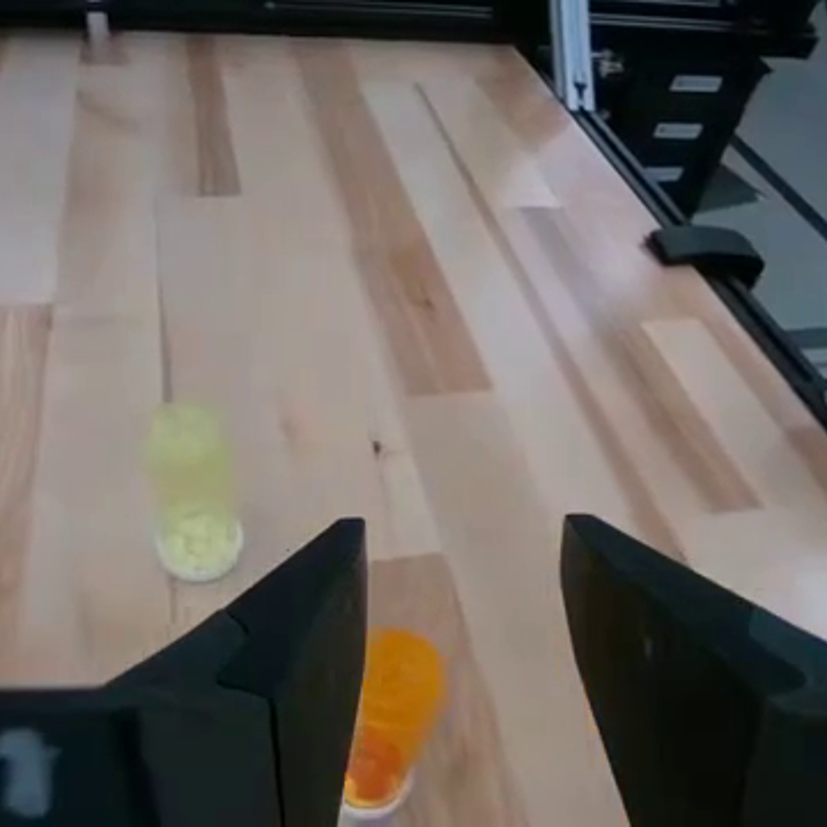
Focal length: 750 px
[request] To find the pale yellow pill bottle at (187, 446) in the image after spotting the small orange translucent pill bottle at (403, 692), should I look left or right?
[reply] left
[request] If this photo were printed on thin paper and viewed from the front, which side would the pale yellow pill bottle at (187, 446) be on, left or right?
[reply] left
[request] With y measured downward from the top of the image, whose center has the lower y number, the small orange translucent pill bottle at (403, 692) or the pale yellow pill bottle at (187, 446)?
[reply] the pale yellow pill bottle
